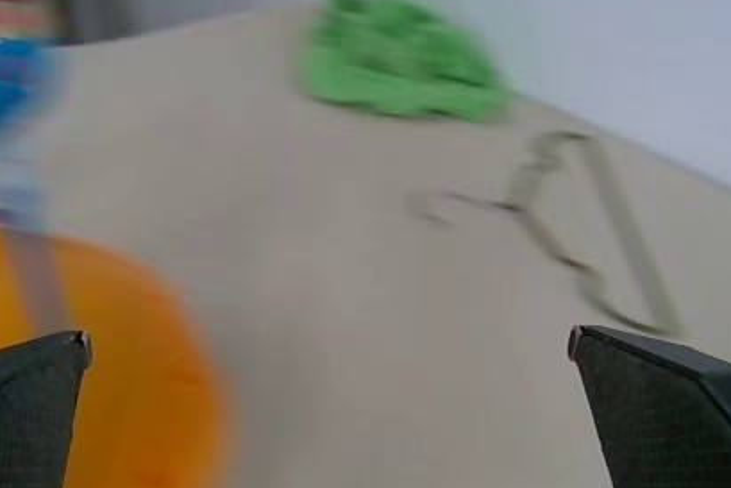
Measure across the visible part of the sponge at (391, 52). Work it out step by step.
Real size ≈ 20.3 cm
Opposite edges: (307, 34), (501, 77)
Apparent size = sqrt((501 - 307)^2 + (77 - 34)^2) = 199 px
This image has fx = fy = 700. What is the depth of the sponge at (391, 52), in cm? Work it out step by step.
Depth = focal length * real size / apparent size = 700 * 20.3 / 199 = 71.4 cm
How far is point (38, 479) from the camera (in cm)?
8.4
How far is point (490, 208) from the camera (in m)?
0.51
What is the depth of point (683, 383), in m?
0.07
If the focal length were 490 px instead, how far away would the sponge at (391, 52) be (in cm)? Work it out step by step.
Depth = focal length * real size / apparent size = 490 * 20.3 / 199 = 50.0 cm
